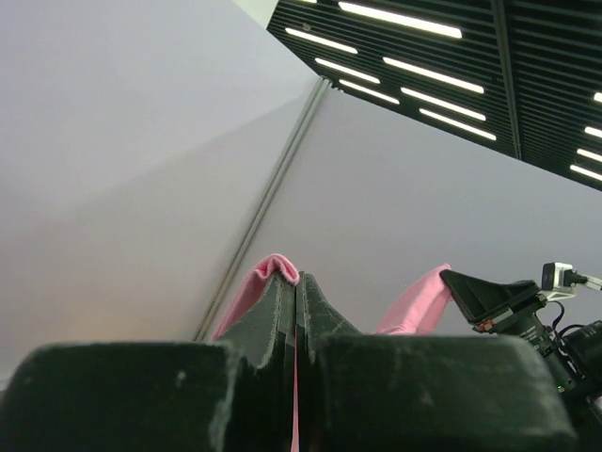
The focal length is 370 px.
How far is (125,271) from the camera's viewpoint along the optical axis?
2.938ft

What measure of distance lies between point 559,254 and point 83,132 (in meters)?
0.972

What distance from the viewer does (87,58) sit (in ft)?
1.998

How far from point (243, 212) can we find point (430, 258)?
546mm

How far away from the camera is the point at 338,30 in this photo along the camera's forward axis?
9.540ft

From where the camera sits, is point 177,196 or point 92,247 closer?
point 92,247

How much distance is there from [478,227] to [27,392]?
0.929m

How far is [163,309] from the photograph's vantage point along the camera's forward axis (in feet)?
3.488

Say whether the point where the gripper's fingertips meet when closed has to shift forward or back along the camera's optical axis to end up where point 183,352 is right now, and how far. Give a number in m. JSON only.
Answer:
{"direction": "back", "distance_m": 0.117}

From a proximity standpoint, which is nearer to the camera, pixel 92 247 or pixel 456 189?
pixel 92 247

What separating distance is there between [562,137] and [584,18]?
124.1 centimetres

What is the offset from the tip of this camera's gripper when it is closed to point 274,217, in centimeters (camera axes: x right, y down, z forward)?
(-8.2, -4.9, 98.3)

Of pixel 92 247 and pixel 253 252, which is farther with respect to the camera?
pixel 253 252

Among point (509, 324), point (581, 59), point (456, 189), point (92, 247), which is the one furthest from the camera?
point (581, 59)

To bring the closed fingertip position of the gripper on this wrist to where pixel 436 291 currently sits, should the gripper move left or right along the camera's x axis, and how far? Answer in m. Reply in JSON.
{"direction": "right", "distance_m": 0.194}

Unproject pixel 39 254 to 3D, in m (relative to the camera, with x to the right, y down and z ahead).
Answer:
(-0.514, 0.052, 0.717)

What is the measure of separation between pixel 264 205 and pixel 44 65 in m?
0.660

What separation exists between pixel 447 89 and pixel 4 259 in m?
3.141

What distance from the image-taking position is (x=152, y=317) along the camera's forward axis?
1.048 meters

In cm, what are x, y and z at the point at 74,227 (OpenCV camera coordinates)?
(-46.1, -0.1, 74.3)

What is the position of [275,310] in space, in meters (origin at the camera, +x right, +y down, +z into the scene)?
(-0.007, 0.021, 0.094)

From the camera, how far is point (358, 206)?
3.273 feet

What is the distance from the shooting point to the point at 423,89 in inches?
125.10

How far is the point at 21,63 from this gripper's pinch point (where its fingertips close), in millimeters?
637

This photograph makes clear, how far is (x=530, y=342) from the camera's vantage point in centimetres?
48.2

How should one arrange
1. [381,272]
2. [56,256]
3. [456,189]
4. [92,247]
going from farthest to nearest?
[381,272]
[456,189]
[92,247]
[56,256]

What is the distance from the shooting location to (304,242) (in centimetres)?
107.4
